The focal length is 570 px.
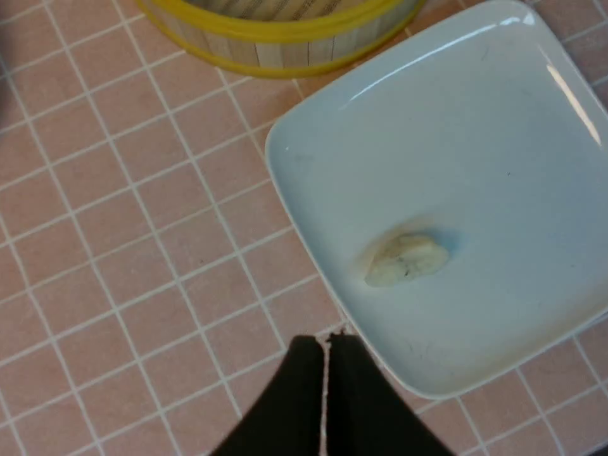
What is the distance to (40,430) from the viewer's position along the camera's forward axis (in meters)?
0.393

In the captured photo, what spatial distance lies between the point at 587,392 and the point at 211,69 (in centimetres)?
35.6

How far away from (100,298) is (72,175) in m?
0.091

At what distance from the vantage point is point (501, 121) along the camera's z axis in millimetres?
419

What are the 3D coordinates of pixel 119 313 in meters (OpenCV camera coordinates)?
(-0.129, 0.060, 0.404)

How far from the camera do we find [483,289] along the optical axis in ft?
1.318

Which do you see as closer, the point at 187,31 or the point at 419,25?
the point at 187,31

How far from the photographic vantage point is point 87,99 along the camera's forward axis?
425 millimetres

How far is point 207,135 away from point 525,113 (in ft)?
0.767

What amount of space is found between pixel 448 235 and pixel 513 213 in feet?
0.165

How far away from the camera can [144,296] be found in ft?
1.331

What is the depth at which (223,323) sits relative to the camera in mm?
403

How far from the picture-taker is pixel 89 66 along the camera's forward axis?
1.407 ft

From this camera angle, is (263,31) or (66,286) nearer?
(263,31)

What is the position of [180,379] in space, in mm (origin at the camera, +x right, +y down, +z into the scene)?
(-86, 105, 398)

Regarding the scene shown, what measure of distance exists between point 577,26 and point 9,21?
1.399ft

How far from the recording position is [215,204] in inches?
16.33

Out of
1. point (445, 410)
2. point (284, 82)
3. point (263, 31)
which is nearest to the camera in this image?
point (263, 31)

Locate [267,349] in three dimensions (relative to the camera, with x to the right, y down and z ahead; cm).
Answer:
(-2.6, 8.6, 40.1)

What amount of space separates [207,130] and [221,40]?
0.070m

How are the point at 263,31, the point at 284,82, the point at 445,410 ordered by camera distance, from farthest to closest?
the point at 284,82, the point at 445,410, the point at 263,31

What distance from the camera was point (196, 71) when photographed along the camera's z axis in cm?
42.9

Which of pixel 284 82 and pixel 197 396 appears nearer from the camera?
pixel 197 396
